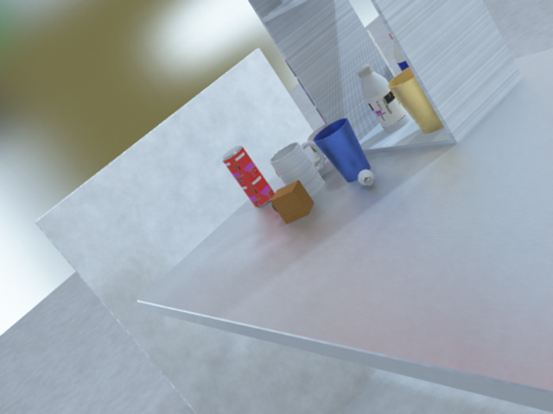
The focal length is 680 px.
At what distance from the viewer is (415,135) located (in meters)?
1.26

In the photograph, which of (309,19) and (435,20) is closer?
(435,20)

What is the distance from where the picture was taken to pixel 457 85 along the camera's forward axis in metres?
1.13

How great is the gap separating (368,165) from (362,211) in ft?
0.56

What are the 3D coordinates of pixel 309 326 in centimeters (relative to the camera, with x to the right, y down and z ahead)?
(4.4, 15.9, 90.9)

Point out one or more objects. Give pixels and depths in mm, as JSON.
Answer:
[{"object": "cup", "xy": [342, 149], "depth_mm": 1239}, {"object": "bottle", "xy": [382, 100], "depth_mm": 1319}]

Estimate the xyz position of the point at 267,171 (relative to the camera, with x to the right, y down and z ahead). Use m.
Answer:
(-0.025, -0.100, 1.895)

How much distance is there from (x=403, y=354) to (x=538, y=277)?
0.535ft

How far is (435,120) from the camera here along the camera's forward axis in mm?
1204

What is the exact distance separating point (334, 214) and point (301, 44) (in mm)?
380

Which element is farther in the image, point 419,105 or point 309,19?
point 309,19

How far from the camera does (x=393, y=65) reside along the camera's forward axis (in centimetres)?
511.2

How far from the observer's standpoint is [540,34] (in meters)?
3.77

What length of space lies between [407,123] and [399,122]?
0.02 meters

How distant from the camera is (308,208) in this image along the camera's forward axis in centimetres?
127.1

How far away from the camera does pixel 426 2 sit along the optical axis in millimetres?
1102

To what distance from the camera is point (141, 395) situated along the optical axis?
2.88 metres
